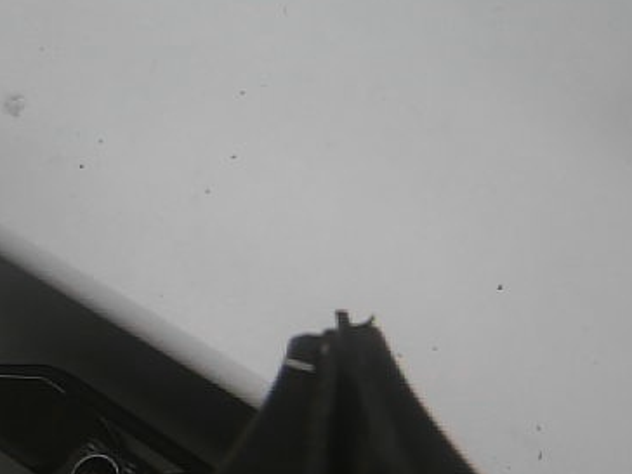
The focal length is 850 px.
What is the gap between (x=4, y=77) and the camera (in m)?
0.36

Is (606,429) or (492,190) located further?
(492,190)

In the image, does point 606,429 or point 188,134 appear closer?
point 606,429

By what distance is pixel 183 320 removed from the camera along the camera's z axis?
1.094 feet

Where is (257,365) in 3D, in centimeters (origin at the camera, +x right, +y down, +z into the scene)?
(-2.2, 4.8, 32.7)

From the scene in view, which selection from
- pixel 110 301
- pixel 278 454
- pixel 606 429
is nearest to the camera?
pixel 278 454

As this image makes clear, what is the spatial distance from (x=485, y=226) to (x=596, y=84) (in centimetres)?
8.0

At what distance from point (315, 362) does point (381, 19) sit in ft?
0.94

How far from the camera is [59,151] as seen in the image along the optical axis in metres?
0.35

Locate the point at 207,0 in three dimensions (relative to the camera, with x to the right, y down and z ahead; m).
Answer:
(-0.048, -0.105, 0.374)

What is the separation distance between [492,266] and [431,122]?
6.5 centimetres

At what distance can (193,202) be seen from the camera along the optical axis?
34.7cm

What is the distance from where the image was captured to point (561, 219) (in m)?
0.34

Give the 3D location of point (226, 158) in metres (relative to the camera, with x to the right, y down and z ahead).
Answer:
(-0.037, -0.032, 0.352)

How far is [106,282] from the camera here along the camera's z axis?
1.112ft

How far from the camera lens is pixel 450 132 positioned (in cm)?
35.1

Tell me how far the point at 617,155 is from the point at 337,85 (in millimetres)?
118

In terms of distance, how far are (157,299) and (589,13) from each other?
219 mm

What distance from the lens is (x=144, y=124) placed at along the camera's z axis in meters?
0.36

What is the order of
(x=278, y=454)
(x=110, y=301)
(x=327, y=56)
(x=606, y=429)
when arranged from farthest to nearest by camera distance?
1. (x=327, y=56)
2. (x=110, y=301)
3. (x=606, y=429)
4. (x=278, y=454)

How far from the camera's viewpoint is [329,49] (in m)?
0.36

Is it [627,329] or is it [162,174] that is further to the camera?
[162,174]

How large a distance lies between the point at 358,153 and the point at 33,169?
0.13 m
